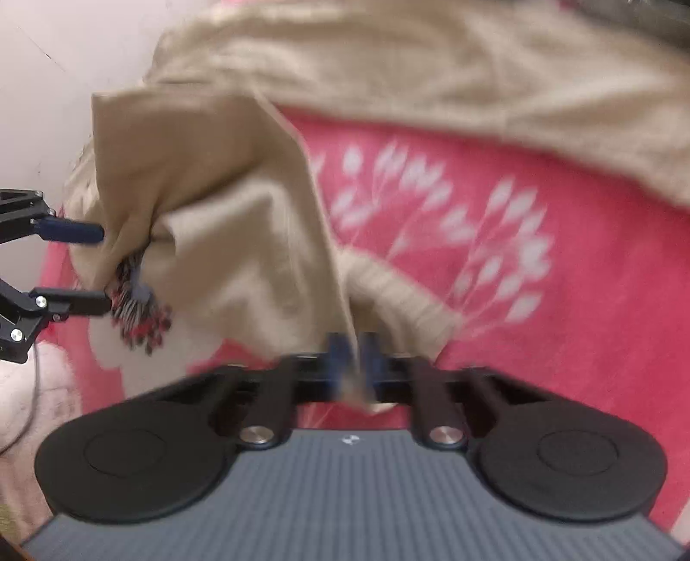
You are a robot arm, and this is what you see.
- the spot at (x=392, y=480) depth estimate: 4.7 cm.
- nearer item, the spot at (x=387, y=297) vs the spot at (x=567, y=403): The spot at (x=567, y=403).
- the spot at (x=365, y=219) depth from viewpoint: 17.6 cm.
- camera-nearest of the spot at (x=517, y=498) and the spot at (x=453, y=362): The spot at (x=517, y=498).
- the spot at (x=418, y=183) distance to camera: 17.2 cm.
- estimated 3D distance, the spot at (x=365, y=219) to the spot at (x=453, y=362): 9.0 cm.
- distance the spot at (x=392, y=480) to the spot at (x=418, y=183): 15.7 cm.
